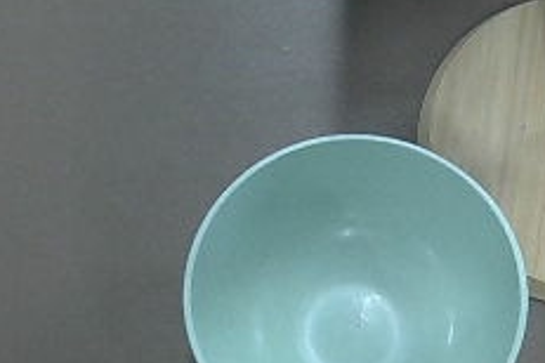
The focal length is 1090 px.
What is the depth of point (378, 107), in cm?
50.9
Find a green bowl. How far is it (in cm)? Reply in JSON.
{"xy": [355, 276], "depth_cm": 47.5}
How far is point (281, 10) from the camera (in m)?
0.519
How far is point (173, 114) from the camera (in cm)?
50.3
